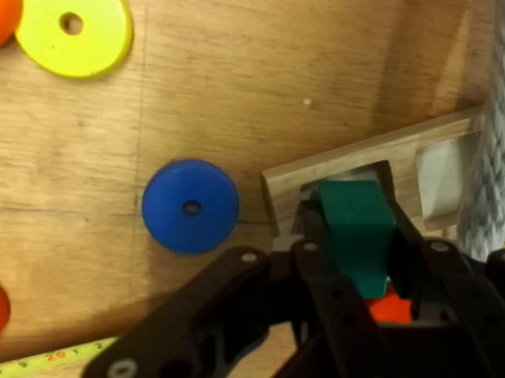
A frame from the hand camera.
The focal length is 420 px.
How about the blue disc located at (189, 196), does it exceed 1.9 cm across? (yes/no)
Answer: Yes
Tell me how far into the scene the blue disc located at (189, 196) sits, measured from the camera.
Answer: Roughly 161 mm
